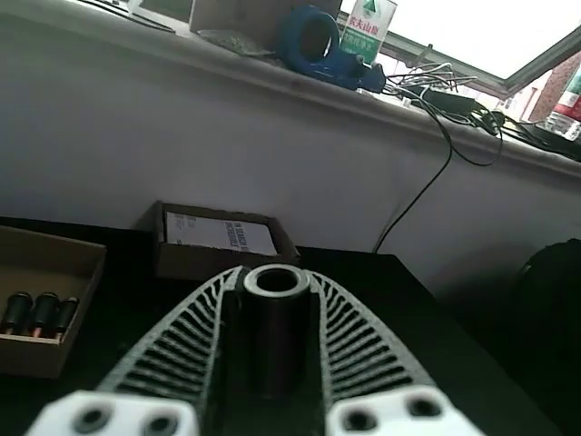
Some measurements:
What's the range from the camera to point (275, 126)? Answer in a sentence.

I'd say 586 mm.

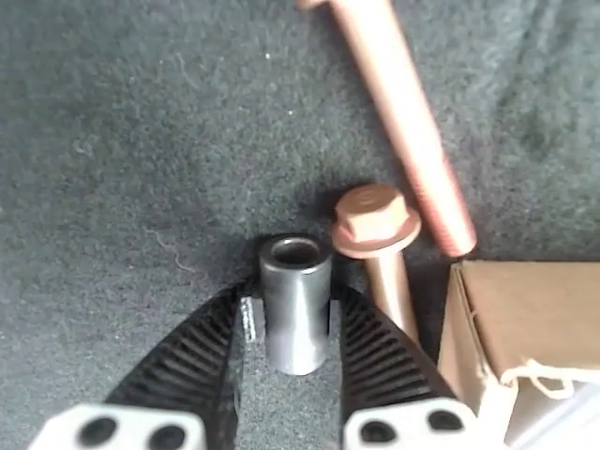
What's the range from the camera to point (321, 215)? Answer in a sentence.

I'd say 128 mm.

